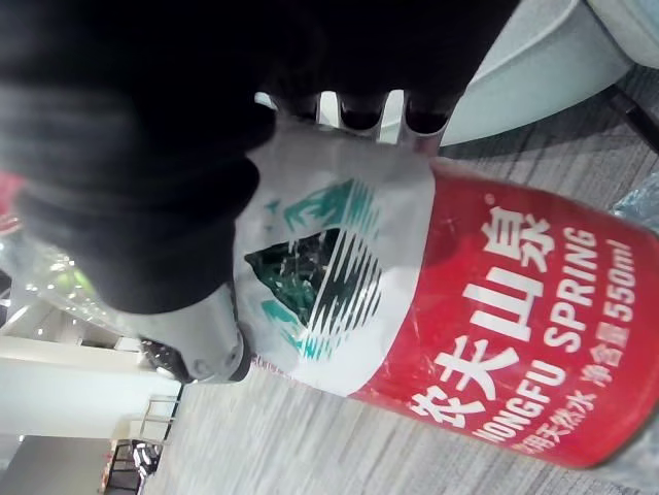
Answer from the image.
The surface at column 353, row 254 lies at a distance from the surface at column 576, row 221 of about 2.1 inches.
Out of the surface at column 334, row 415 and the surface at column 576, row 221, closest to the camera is the surface at column 576, row 221.
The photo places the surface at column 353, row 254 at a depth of 2.9 inches.
